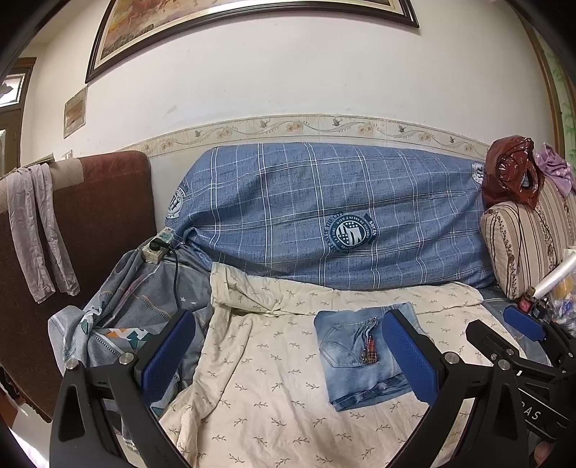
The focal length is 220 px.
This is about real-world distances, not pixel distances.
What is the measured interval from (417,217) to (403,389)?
0.51m

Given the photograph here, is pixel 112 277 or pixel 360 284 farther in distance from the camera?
pixel 360 284

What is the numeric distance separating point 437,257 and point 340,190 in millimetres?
376

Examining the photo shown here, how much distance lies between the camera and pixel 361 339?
0.39 meters

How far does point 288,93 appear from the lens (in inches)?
29.59

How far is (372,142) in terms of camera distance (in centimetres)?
80.5

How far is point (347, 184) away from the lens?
0.62 metres

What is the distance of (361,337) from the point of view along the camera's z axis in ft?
1.27

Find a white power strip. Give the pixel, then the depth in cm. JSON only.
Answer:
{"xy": [154, 256], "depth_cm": 55.5}

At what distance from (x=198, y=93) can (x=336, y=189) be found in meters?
0.76

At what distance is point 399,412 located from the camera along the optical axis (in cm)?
26.9

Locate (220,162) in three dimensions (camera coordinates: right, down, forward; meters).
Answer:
(-0.215, -0.274, 0.656)

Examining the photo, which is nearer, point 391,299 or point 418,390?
point 418,390

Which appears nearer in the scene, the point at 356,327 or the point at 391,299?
the point at 356,327

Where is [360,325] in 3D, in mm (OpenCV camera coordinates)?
(151, 160, 416)

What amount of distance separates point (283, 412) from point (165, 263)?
0.48 meters

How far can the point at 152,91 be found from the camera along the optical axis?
0.73 meters

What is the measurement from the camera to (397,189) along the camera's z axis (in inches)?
23.80
